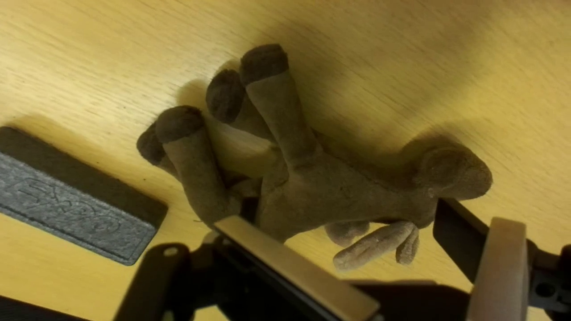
Input: What's the grasp width for the leg @ 266,78 (inches)? Format: JSON
Output: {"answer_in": 1.0}
Input: How long is the leg @ 266,78, measured along its longest visible side (inches)? Format: JSON
Output: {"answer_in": 2.8}
Input: Straight-line distance, the leg @ 266,78 to the toy @ 320,190 (inches)? Format: JSON
Output: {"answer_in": 2.9}
